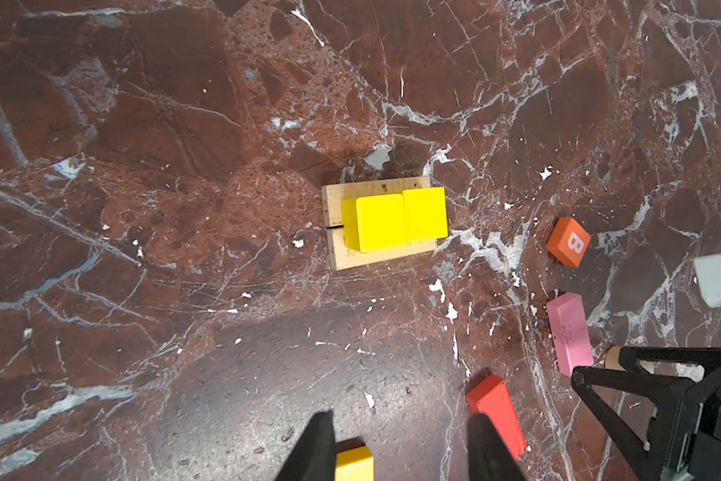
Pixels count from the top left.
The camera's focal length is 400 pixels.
Taken left-right from the claw, the pink brick at (x=569, y=334) is located 14.1 centimeters to the right.
Ignoring sideways offset, the pink brick at (x=569, y=334) is ahead of the fingertips along the tool axis by 19.6 centimeters.
